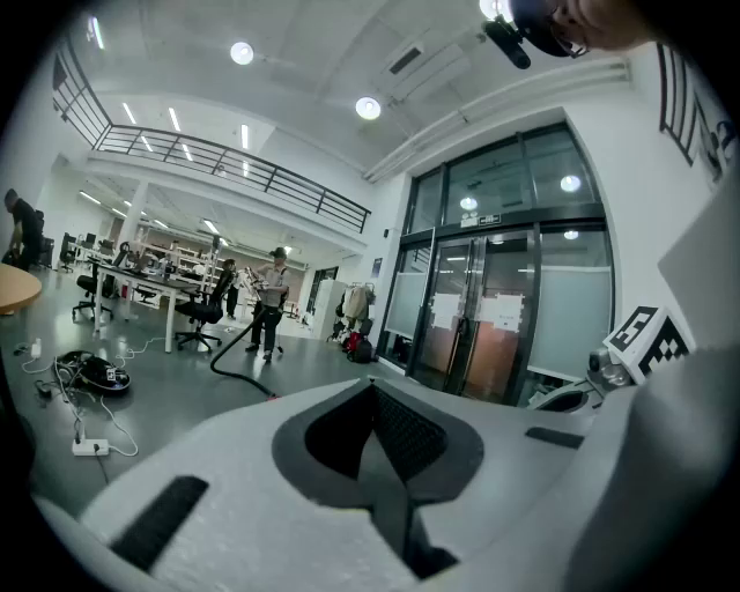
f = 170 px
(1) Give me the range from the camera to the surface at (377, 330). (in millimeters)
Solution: 3691 millimeters
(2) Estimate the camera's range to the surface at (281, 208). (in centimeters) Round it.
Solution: 330 centimeters
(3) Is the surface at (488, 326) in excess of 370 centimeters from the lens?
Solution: no
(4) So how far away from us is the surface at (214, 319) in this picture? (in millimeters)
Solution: 1784 millimeters
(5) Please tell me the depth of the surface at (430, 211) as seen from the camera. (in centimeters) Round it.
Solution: 351 centimeters
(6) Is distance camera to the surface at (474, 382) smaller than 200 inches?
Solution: yes
